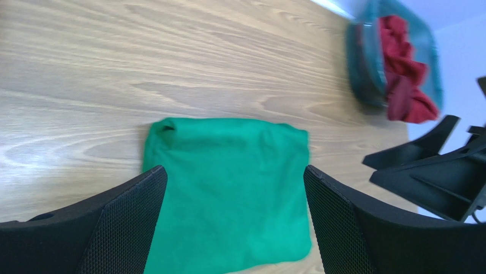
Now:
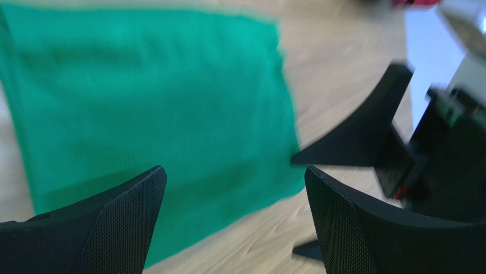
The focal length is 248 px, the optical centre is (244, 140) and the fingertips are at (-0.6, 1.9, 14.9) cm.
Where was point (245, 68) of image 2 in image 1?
[283, 156]
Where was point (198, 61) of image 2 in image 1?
[258, 149]
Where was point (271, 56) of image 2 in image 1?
[301, 149]
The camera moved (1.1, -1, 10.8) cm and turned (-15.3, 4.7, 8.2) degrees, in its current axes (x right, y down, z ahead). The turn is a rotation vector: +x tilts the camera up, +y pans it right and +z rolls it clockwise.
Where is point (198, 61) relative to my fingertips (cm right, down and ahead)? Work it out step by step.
Match in image 1: (258, 149)
Lens distortion: too large to triangulate
Depth ≈ 23.9 cm
Right of the camera = (x - centre x) × depth / focal length = (198 - 244) × 23.9 / 248 = -4.4 cm
Down from the camera = (y - centre y) × depth / focal length = (61 - 140) × 23.9 / 248 = -7.6 cm
From the fingertips = (right, down, depth) - fingertips = (-4.4, -7.6, 23.9) - (-0.6, 1.9, 14.9) = (-3.8, -9.5, 9.0) cm
Would the fingertips close on that exact spot? no
